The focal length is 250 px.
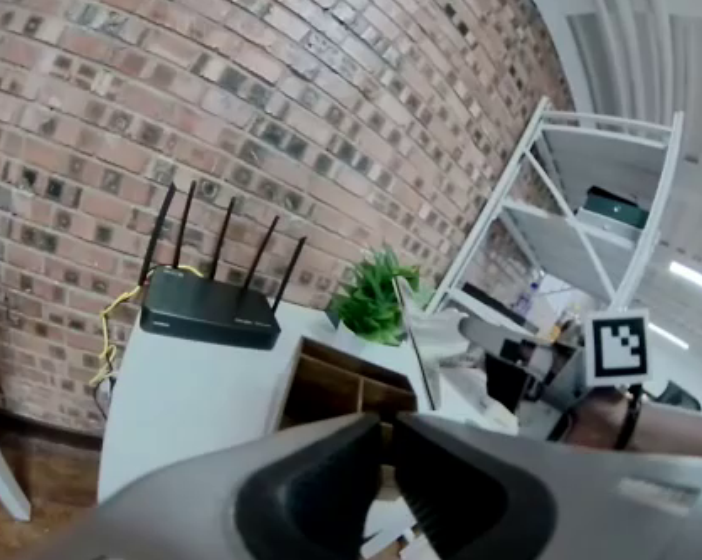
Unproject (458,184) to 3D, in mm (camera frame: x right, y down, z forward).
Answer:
(390, -357, 852)

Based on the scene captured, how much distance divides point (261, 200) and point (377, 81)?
0.443m

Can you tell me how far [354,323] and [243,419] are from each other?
284 mm

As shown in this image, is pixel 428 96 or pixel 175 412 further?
pixel 428 96

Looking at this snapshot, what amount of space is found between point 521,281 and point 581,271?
44.3cm

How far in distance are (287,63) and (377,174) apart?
0.373 m

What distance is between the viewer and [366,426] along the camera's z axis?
3.69 inches

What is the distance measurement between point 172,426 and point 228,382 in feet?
0.384

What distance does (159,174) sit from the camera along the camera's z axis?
46.8cm

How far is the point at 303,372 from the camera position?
0.329 metres

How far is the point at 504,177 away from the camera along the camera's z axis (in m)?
0.883

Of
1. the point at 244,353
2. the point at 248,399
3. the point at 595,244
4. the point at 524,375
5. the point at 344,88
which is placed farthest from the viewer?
the point at 595,244

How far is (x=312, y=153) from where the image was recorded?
0.604 meters

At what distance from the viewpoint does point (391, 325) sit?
0.522 metres

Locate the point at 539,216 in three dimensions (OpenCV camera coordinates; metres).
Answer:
(0.691, -0.245, 0.782)

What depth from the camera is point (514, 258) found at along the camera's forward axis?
1.250m

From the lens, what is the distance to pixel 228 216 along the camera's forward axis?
20.26 inches

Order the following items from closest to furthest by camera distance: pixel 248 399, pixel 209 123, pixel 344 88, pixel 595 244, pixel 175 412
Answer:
1. pixel 175 412
2. pixel 248 399
3. pixel 209 123
4. pixel 344 88
5. pixel 595 244

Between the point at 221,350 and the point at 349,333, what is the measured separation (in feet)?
0.813

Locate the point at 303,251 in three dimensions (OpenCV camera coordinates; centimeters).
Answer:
(-13.2, -8.0, 70.4)

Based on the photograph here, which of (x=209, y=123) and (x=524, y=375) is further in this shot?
(x=209, y=123)

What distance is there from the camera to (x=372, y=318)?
0.509m

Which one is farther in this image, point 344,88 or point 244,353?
point 344,88
